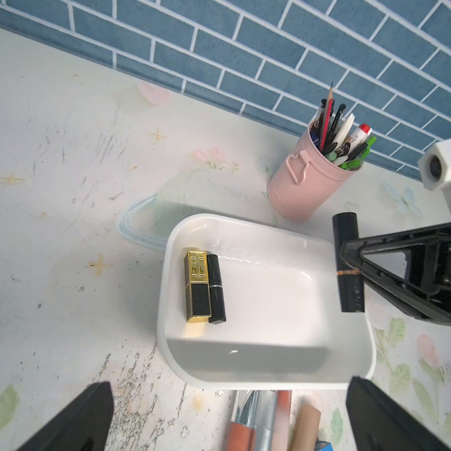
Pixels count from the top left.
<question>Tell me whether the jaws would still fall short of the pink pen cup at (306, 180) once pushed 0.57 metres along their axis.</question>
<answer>No.</answer>
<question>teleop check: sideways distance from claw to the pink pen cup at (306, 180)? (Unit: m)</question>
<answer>0.11 metres to the right, roughly.</answer>
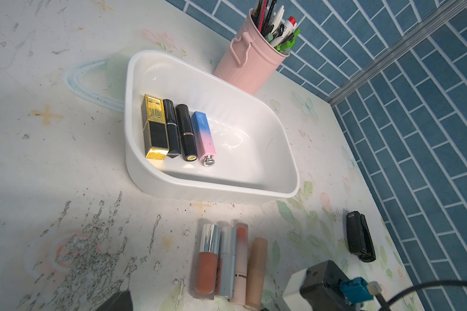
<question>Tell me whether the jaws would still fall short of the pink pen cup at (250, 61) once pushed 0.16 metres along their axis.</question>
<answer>Yes.</answer>
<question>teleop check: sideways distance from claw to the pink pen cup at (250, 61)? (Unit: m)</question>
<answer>0.05 metres to the right, roughly.</answer>
